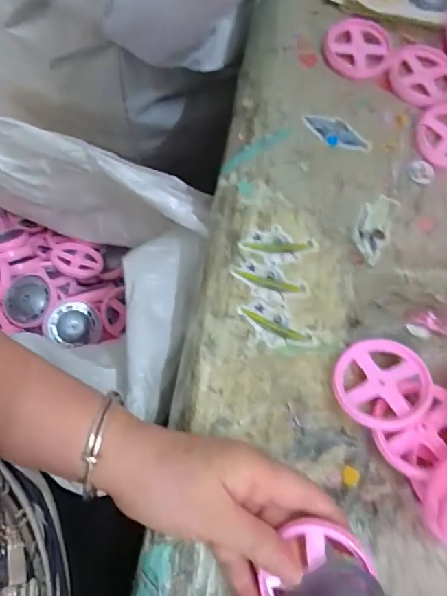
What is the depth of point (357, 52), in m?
0.441
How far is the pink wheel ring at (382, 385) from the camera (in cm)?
32.6
